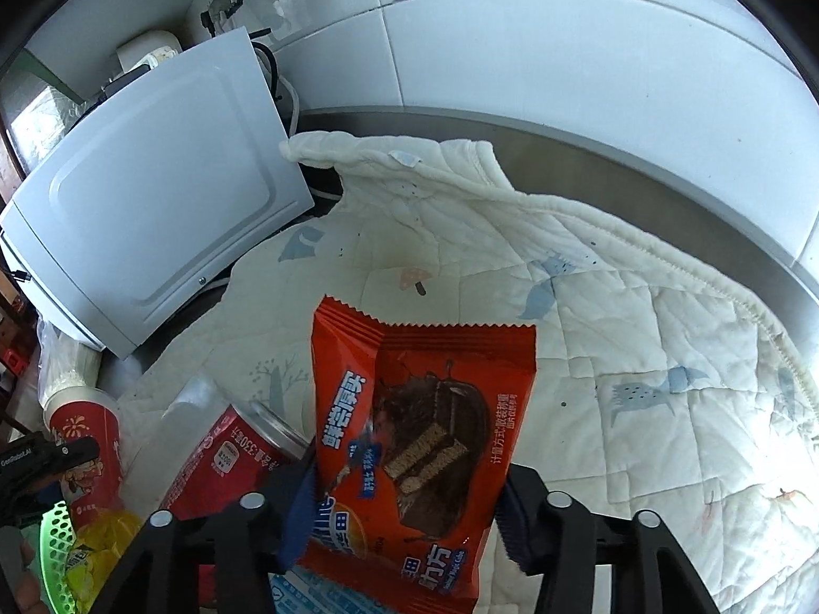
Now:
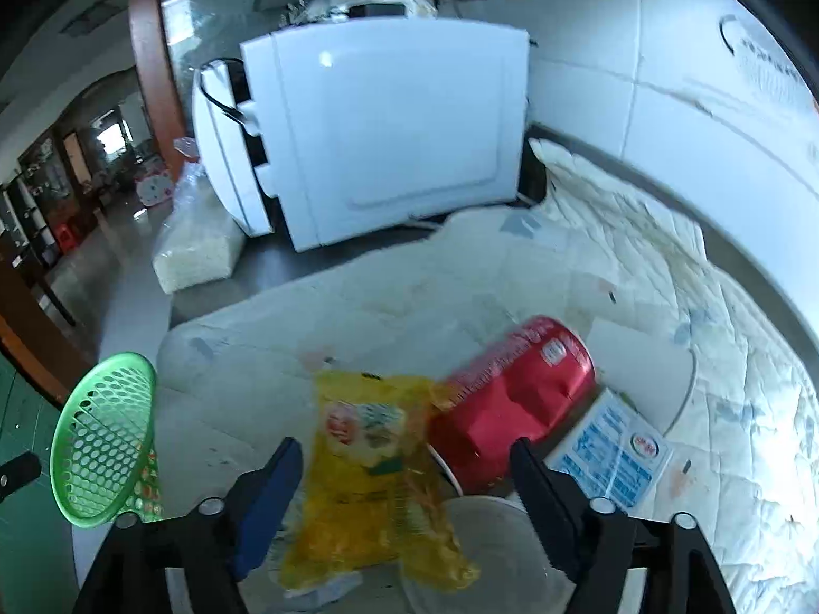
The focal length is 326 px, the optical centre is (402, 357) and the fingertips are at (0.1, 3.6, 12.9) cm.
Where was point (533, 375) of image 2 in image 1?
[205, 492]
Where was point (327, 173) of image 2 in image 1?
[104, 288]
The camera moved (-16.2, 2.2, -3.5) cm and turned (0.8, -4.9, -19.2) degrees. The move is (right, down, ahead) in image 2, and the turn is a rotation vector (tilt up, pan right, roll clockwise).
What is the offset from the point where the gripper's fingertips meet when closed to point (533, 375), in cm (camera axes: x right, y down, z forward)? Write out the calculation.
In image 1: (205, 492)
Lens distortion: too large to triangulate
Depth: about 16.0 cm
Right of the camera: about 6.8 cm
Down from the camera: about 1.0 cm
From the fingertips = (right, down, depth) - fingertips = (6.8, 1.0, 16.0) - (0.1, 3.6, 12.9) = (6.7, -2.6, 3.1) cm
Between the fingers? no
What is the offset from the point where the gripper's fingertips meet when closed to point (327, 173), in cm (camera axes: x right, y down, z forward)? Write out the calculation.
In image 1: (104, 288)
Lens distortion: too large to triangulate
Depth: about 27.4 cm
Right of the camera: about -7.3 cm
Down from the camera: about -17.8 cm
From the fingertips = (right, down, depth) - fingertips = (-7.3, -17.8, 27.4) - (0.1, 3.6, 12.9) = (-7.4, -21.4, 14.5) cm
Between the fingers? no
